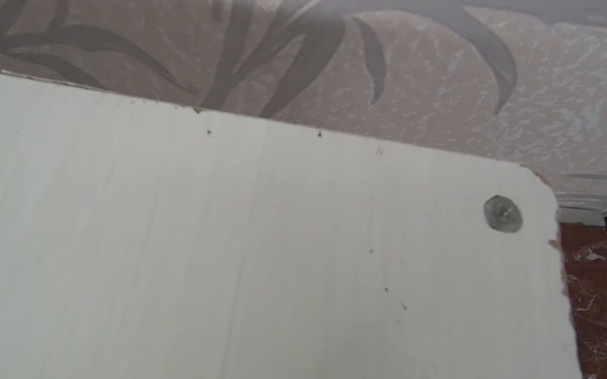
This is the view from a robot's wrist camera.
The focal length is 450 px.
**distance from the spot at (377, 227) to the spot at (202, 231)? Answer in mm.**
51

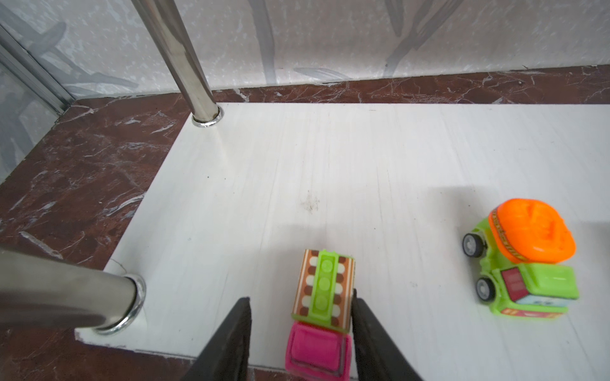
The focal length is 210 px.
**distance from the spot at (259, 182) to the spot at (457, 191)? Answer in mm.**
146

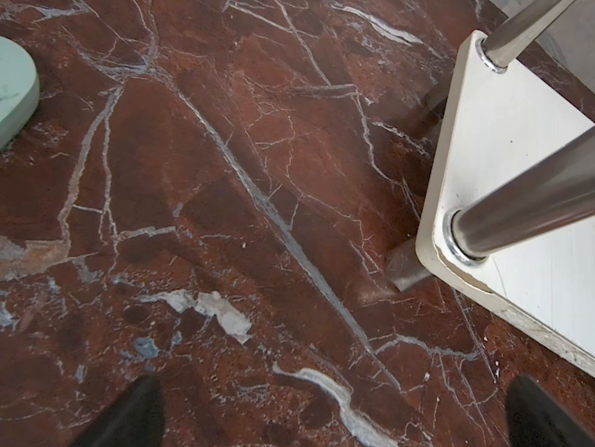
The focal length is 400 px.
**distance from the spot at (84, 258) to the spot at (306, 135)? Answer in mm.**
147

